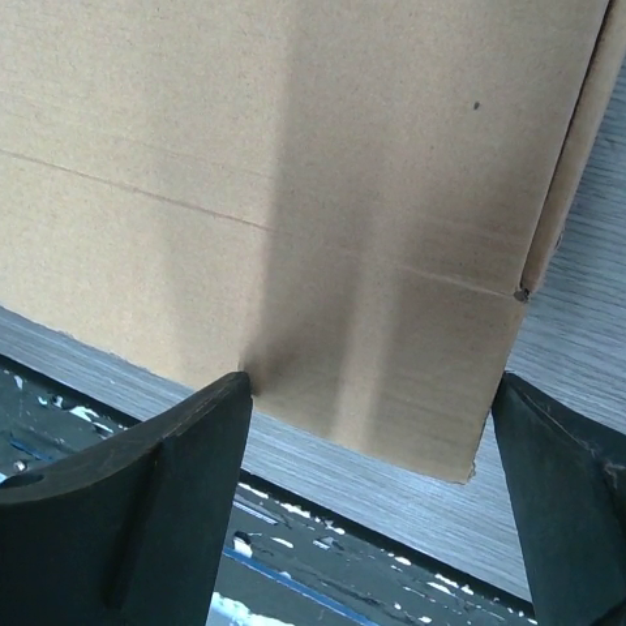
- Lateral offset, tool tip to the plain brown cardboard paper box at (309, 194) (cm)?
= left by 1.3
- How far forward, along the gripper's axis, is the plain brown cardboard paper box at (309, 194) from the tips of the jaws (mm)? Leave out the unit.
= 18
